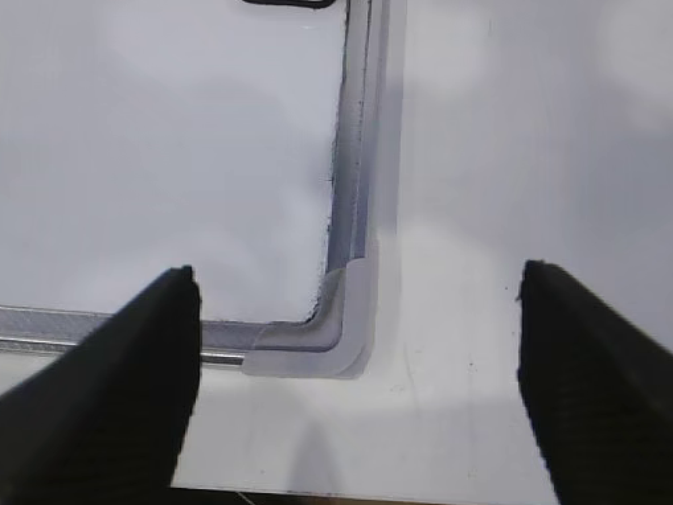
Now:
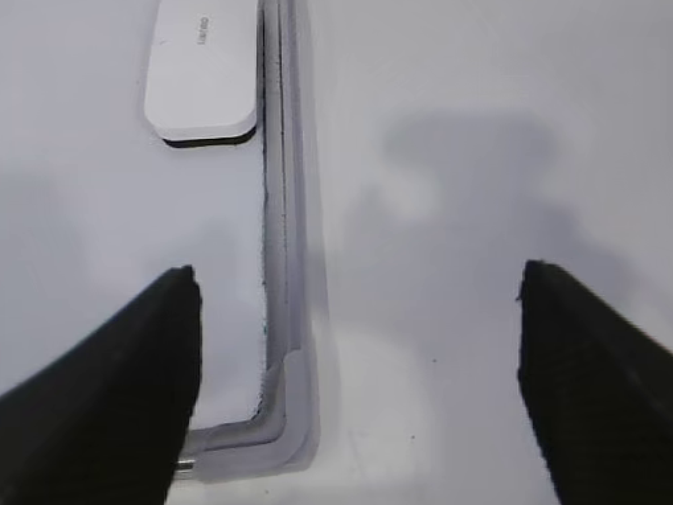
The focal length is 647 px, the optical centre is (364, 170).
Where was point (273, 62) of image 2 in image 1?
out of view
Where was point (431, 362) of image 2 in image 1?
[501, 289]
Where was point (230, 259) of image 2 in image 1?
[298, 145]
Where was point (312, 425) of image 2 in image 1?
[367, 335]
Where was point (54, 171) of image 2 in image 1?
[115, 12]
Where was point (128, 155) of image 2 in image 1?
[196, 4]
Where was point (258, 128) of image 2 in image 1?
out of view
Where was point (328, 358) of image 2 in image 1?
[391, 267]
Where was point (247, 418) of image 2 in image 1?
[302, 320]
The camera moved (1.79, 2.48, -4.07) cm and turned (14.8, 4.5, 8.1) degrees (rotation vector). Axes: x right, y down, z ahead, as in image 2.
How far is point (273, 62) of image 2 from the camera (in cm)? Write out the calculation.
In image 1: out of view, so can't triangulate
Depth ≈ 40.3 cm
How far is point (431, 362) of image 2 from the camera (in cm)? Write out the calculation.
In image 1: (501, 289)
Lens distortion: small
Without the rotation = (501, 289) rotated by (-14.8, -4.5, -8.1) degrees = (486, 452)
Parallax in y = 452 − 362 = 90 px
Pixels from centre = 452 − 170 = 282 px
Depth = (focal length × move down − pixels from centre × move ahead) / parallax = (647 × 2.48 − 282 × (-4.07)) / 90 = (1604.56 − (-1147.74)) / 90 = 2752.3 / 90 = 30.6 cm
